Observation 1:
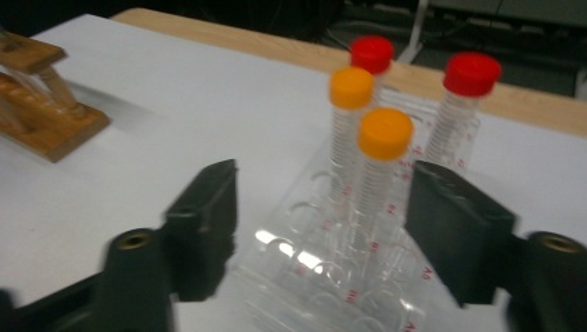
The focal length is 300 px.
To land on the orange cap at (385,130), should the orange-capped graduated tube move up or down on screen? down
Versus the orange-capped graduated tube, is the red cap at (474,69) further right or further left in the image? right
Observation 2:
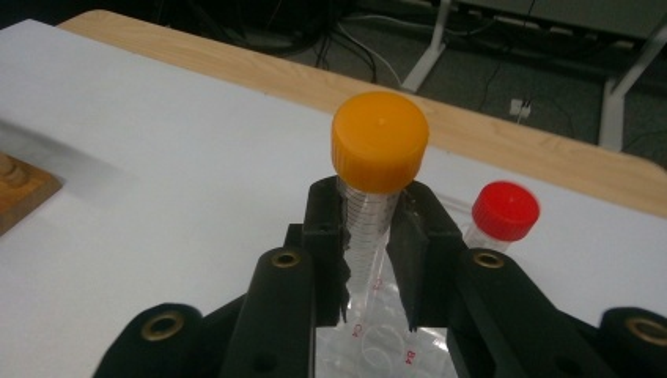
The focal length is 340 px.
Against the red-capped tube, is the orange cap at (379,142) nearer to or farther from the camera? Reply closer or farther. closer
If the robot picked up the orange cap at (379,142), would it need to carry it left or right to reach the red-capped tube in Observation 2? right
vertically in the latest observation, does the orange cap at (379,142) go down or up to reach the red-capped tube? down
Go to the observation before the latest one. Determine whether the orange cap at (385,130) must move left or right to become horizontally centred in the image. left
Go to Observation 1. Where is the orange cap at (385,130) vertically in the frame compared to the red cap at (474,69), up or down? down
